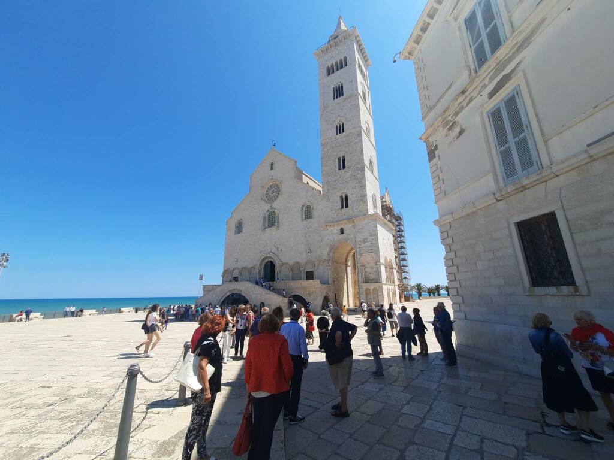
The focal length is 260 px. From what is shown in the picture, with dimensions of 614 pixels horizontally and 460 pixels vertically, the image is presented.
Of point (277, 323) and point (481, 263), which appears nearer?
point (277, 323)

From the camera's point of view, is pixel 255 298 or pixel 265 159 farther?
pixel 265 159

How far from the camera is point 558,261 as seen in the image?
5570 mm

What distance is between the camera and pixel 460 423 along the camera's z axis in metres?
3.80

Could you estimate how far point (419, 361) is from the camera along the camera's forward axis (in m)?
7.28

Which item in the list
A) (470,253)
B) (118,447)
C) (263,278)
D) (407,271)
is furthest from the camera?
(407,271)

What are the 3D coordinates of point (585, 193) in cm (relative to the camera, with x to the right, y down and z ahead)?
(543, -72, 500)

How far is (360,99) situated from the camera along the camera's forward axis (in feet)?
90.9

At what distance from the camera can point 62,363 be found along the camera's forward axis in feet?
25.0

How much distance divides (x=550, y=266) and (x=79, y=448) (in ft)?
29.4

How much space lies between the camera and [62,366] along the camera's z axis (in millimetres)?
7277

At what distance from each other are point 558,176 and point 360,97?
26.1 m

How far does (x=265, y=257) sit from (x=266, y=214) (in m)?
5.01

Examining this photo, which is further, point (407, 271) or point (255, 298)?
point (407, 271)

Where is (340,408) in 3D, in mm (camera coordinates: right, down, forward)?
(542, 2865, 4102)

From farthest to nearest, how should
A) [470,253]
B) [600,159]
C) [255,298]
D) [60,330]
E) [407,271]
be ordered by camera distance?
1. [407,271]
2. [255,298]
3. [60,330]
4. [470,253]
5. [600,159]

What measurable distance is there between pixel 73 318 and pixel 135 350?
77.6ft

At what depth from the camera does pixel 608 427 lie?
3516 millimetres

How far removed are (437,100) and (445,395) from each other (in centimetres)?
905

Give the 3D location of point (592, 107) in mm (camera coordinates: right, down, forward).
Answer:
(5528, -2372, 4957)

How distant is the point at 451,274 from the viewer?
8.18 metres

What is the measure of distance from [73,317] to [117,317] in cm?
486

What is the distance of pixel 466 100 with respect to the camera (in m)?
7.83
